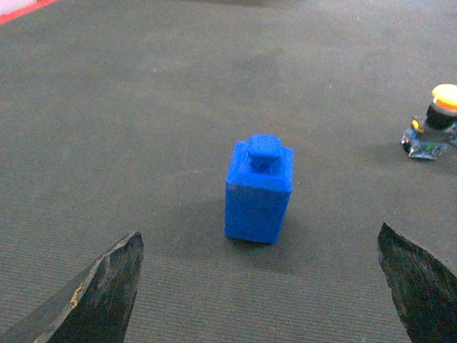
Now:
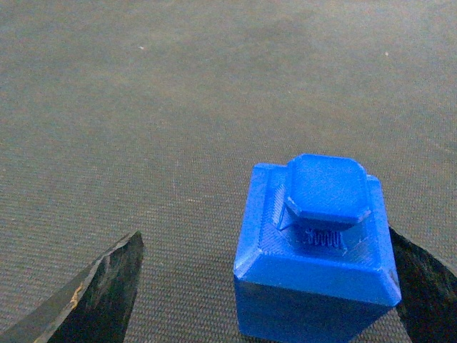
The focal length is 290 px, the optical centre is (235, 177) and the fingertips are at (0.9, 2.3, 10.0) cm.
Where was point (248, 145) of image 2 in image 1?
[233, 140]
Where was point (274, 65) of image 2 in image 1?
[252, 89]
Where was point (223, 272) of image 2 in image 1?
[216, 208]
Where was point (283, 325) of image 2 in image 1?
[247, 218]
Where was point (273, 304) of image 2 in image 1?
[243, 199]
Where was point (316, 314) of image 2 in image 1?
[260, 205]
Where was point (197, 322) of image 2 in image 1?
[201, 231]
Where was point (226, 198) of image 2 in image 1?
[218, 171]
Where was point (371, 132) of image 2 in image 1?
[311, 137]
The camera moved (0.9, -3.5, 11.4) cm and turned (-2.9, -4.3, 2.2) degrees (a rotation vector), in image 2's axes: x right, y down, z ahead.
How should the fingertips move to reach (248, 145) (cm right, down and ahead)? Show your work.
In image 1: (233, 140)
Lens distortion: small
With the camera's turn undone = (233, 140) rotated by (2.9, 4.3, -2.2) degrees = (253, 125)
Shift in y = 125 - 145 = -20 px
Pixels from centre = 125 - 177 = -52 px
Depth = (focal length · move down - pixels from centre · move ahead) / shift = (290 · (-3.5) - (-52) · 11.4) / (-20) = (-1015 - (-592.8)) / (-20) = -422.2 / (-20) = 21.1 cm
Right of the camera = (x - centre x) · depth / focal length = (248 - 235) · 21.1 / 290 = 0.9 cm
Down from the camera = (y - centre y) · depth / focal length = (145 - 177) · 21.1 / 290 = -2.3 cm
From the fingertips = (right, down, depth) - fingertips = (0.9, -2.3, 21.1) - (0.9, 2.3, 10.0) = (0.0, -4.6, 11.1) cm
Would the fingertips close on that exact spot? no
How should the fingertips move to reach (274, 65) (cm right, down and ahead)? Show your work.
In image 1: (252, 89)
Lens distortion: small
With the camera's turn undone = (252, 89) rotated by (2.9, 4.3, -2.2) degrees = (271, 71)
Shift in y = 71 - 65 = 6 px, too small to triangulate
Depth by eye ≈ 30.5 cm
Right of the camera ≈ 4.2 cm
Down from the camera ≈ -11.9 cm
From the fingertips = (right, down, depth) - fingertips = (4.2, -11.9, 30.5) - (0.9, 2.3, 10.0) = (3.3, -14.2, 20.5) cm
Would the fingertips close on that exact spot? no
